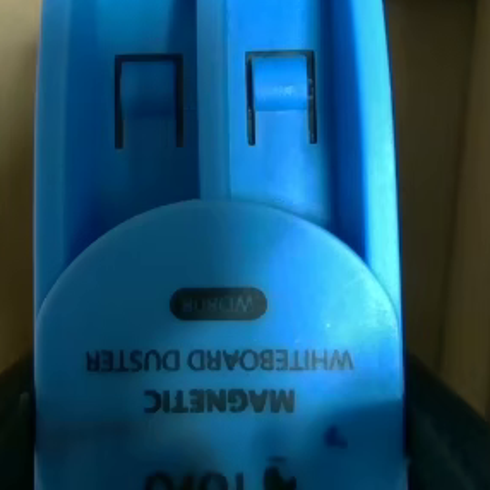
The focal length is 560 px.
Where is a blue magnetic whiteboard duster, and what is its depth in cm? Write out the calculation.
Position in the image: (220, 370)
Edges: (35, 208), (395, 202)
Span in pixels = √((395 − 35)² + (208 − 202)²) = 360 px
Actual span ≈ 5.2 cm
Distance = focal length × actual span ÷ span in pixels = 560 × 5.2 ÷ 360 = 8.1 cm
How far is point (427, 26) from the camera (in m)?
0.17
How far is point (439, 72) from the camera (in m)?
0.17
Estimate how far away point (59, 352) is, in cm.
7.5
